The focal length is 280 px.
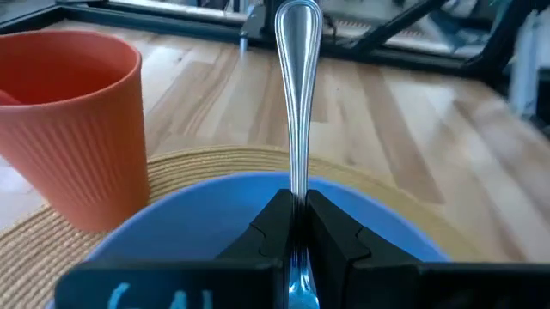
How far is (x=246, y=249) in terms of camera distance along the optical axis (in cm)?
6.2

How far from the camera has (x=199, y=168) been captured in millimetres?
249

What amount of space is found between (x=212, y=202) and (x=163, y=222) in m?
0.024

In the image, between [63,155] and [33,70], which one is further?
[33,70]

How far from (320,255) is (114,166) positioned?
0.436 ft

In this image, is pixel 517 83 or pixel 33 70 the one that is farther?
pixel 517 83

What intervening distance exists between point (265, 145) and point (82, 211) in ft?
0.537

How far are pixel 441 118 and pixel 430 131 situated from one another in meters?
0.049

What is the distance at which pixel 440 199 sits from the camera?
0.257 meters

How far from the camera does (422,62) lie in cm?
48.6

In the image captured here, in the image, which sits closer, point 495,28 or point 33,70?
point 33,70

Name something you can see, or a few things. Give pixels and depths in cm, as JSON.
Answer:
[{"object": "red ribbed cup", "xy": [74, 120], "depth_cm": 12.3}, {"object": "bowl", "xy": [198, 214], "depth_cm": 13.6}]

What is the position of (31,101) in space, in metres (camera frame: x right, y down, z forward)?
(-0.145, -0.033, 0.163)

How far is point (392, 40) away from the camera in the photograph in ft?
1.766

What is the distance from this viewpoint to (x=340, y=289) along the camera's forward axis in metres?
0.064

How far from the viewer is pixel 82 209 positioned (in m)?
0.172

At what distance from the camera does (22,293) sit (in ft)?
0.520

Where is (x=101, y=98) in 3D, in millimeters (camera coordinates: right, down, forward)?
(-79, -27, 125)
